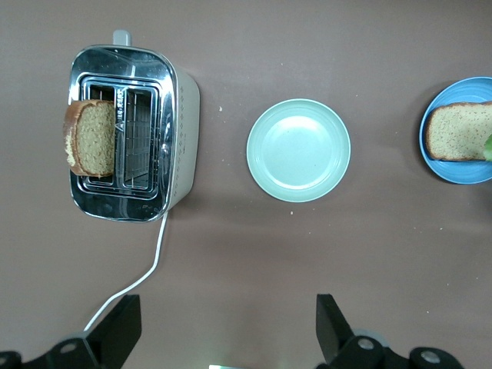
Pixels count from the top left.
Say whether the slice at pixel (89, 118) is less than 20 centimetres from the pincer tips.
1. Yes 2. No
2
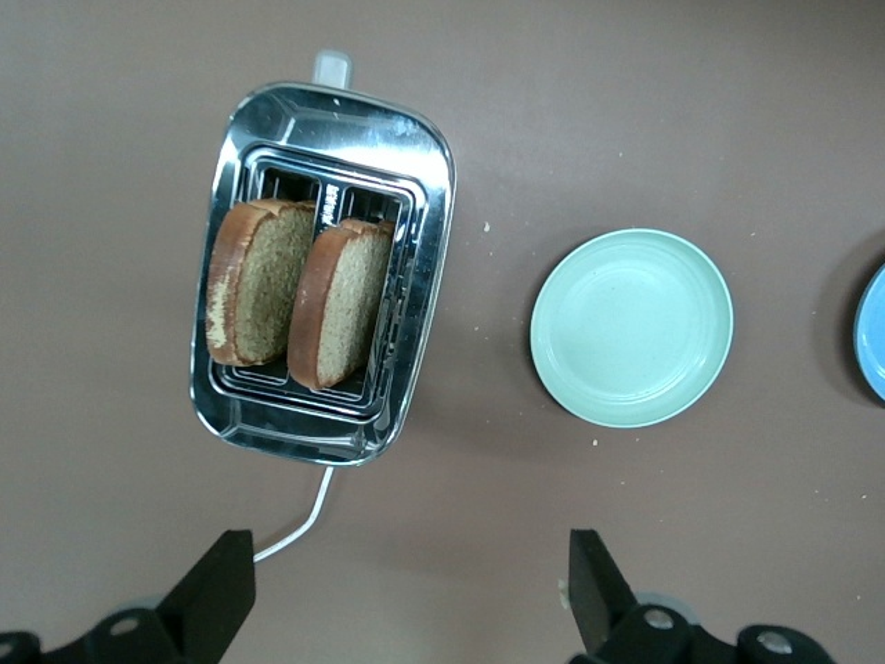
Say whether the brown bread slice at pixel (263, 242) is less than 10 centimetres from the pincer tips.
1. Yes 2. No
2
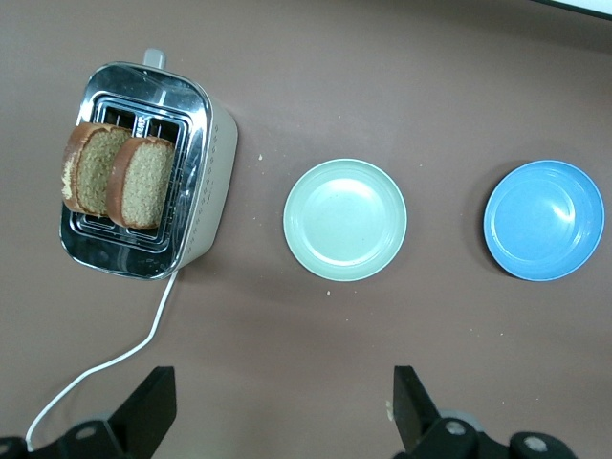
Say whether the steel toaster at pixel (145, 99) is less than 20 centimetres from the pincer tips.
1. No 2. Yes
1
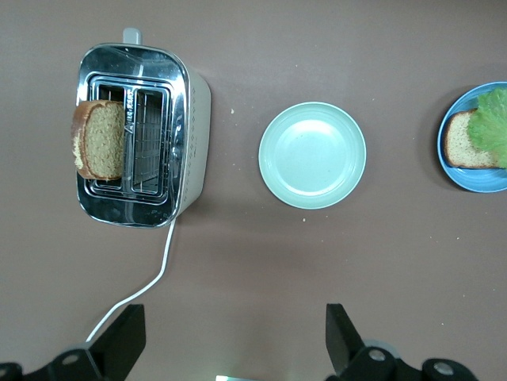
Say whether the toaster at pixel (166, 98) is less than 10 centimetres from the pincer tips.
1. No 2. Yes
1
